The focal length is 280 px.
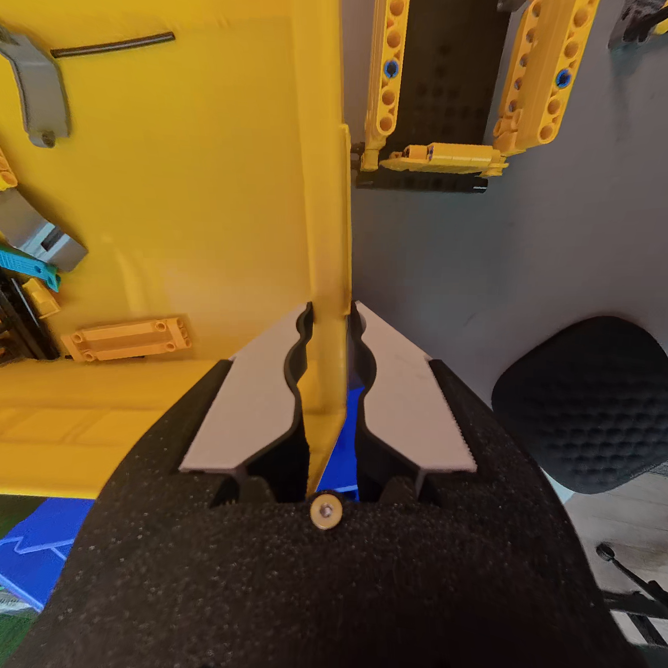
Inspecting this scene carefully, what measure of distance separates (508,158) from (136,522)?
0.778 ft

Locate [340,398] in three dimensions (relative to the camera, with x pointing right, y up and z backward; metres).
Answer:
(0.004, -0.036, -0.155)

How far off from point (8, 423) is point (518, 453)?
25.0 cm

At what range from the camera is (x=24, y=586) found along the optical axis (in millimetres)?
191

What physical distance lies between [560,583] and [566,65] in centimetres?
15.4

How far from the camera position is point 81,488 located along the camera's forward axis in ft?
0.42

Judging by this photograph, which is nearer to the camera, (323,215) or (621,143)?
(323,215)

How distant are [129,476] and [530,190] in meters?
0.24

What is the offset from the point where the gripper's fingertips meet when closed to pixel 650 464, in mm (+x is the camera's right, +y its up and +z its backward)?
(292, -135, -106)

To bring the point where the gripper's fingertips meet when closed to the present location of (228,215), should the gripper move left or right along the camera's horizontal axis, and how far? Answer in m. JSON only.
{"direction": "left", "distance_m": 0.064}

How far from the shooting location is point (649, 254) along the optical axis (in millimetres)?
197

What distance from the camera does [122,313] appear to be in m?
0.20

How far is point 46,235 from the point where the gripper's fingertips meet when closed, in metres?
0.19

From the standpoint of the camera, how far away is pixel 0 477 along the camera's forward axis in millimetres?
132

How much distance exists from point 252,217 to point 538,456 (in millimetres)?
307

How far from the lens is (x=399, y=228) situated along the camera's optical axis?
7.53 inches

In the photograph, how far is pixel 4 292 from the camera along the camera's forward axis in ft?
0.61

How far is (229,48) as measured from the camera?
138 millimetres

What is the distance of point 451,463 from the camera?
0.06m

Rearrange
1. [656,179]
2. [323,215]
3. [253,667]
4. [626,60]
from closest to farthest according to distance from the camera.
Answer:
[253,667]
[323,215]
[626,60]
[656,179]

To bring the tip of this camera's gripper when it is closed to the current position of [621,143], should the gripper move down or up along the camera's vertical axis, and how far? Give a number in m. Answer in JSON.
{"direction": "up", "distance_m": 0.102}

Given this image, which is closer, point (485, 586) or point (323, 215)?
point (485, 586)

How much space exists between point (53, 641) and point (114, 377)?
0.19 metres

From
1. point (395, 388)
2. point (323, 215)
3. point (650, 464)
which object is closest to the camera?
point (395, 388)

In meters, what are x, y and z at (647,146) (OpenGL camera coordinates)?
(0.191, 0.114, -0.171)

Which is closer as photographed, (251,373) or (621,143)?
(251,373)

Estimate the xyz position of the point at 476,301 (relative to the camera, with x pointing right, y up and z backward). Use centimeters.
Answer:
(10.8, 2.4, -21.3)
